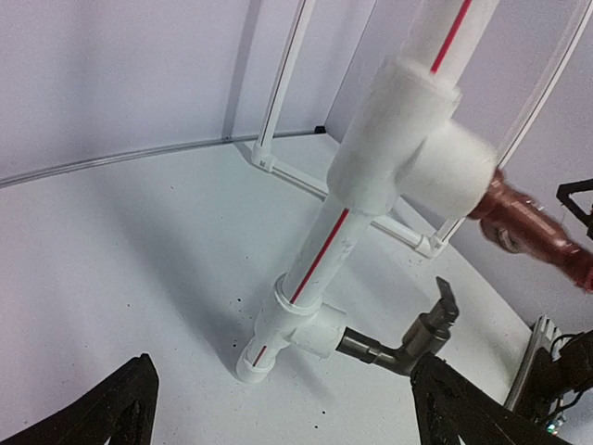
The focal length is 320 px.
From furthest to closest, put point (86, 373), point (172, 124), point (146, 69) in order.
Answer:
point (172, 124), point (146, 69), point (86, 373)

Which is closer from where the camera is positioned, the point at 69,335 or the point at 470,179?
the point at 470,179

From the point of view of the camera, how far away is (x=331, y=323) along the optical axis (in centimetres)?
21.0

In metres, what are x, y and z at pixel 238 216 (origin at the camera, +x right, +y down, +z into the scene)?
(-0.078, -0.001, 0.490)

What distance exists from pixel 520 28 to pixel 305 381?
27.41 inches

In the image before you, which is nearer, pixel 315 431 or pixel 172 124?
pixel 315 431

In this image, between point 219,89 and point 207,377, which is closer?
point 207,377

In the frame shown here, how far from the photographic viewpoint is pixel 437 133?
0.114 meters

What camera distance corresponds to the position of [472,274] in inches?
22.42

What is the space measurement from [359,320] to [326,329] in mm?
226

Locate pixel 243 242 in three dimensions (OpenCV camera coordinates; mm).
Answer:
(-66, 37, 454)

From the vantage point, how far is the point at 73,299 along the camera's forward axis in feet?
0.993

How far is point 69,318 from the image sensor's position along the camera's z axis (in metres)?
0.285

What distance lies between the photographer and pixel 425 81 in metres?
0.103

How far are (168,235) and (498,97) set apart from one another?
644mm

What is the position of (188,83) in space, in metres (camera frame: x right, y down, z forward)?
(-0.186, -0.247, 0.533)

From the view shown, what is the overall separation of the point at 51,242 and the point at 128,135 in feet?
0.864

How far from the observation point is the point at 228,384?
0.982 ft

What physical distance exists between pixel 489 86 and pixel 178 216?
2.050ft

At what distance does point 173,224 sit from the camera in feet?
1.430

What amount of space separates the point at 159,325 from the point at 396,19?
2.511ft

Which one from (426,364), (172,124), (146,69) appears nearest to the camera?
(426,364)

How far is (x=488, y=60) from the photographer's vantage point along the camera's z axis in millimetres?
488
